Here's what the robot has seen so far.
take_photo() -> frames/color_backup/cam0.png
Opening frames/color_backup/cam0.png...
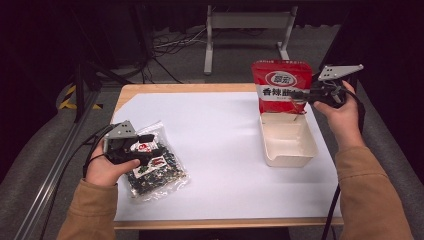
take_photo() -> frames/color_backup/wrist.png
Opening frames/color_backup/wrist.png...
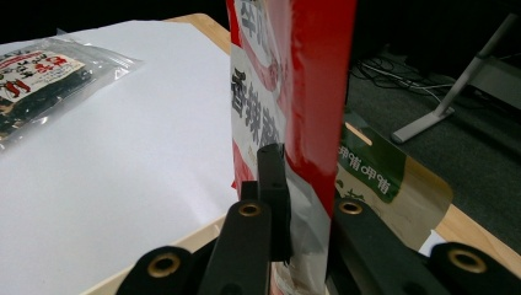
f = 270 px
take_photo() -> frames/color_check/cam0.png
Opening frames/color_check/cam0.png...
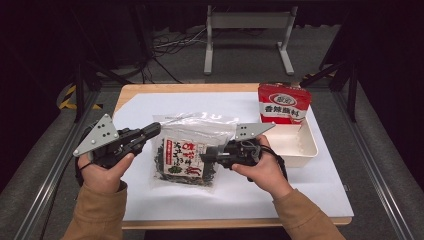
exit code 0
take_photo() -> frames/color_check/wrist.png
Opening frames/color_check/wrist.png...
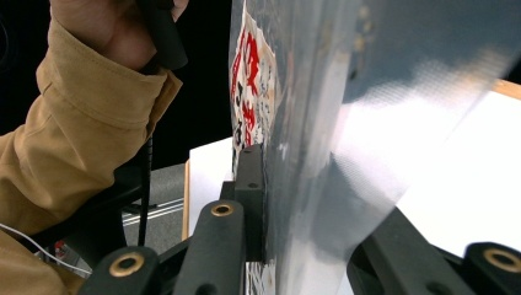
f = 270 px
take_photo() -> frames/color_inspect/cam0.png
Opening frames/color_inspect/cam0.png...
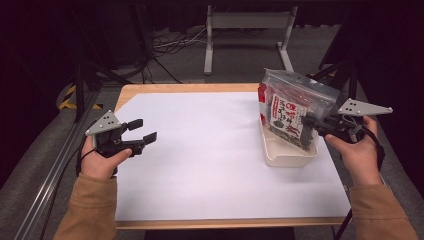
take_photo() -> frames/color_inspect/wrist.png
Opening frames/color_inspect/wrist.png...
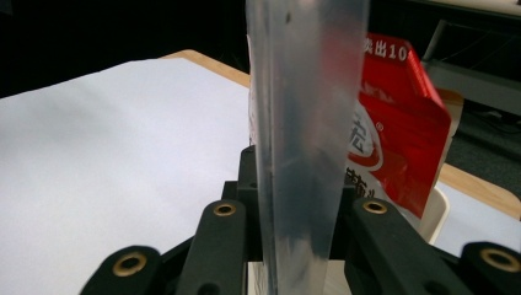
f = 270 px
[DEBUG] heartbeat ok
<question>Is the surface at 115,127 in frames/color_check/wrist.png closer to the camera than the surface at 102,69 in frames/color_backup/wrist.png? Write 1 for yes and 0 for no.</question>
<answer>1</answer>
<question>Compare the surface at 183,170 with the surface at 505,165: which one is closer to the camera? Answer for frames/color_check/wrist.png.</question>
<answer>the surface at 505,165</answer>
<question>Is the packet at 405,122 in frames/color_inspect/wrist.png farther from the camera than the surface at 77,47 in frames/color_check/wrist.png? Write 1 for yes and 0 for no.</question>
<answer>0</answer>
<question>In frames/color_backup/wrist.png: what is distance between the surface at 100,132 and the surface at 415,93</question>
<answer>approximately 1794mm</answer>
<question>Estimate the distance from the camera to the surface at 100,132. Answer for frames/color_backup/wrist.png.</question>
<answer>approximately 371mm</answer>
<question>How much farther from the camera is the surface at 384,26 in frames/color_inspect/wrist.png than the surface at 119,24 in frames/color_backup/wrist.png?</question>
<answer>1220mm</answer>
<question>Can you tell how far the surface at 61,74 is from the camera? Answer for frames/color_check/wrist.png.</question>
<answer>approximately 235mm</answer>
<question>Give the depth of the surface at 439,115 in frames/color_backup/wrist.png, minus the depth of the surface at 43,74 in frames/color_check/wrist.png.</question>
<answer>1220mm</answer>
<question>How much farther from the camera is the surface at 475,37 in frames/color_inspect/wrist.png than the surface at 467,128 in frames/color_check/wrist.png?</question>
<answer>1122mm</answer>
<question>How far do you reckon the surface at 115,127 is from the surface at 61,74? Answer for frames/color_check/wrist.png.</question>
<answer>approximately 65mm</answer>
